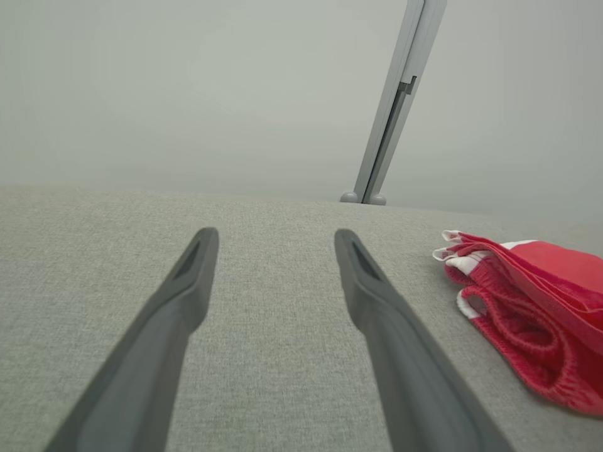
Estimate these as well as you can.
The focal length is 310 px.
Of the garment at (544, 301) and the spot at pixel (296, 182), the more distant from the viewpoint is the spot at pixel (296, 182).
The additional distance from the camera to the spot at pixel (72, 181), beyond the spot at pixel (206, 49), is 0.105 m.
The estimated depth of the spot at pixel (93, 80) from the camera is 0.526 m.
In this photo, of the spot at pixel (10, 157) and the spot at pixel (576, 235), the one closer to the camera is the spot at pixel (576, 235).
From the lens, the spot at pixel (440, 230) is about 0.377 m away.
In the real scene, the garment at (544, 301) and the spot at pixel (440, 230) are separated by 0.181 m, point to point.
